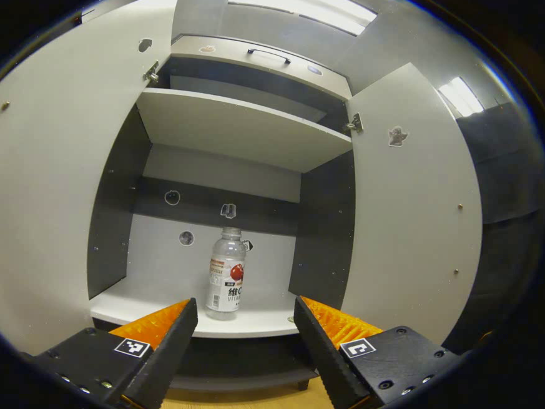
[request] I want to know how far the bottle is from the camera.
(A) 0.223m
(B) 0.323m
[reply] B
[request] I'm about to grab the bottle. How wide is it?
(A) 0.006m
(B) 0.013m
(C) 0.061m
(D) 0.028m
[reply] C
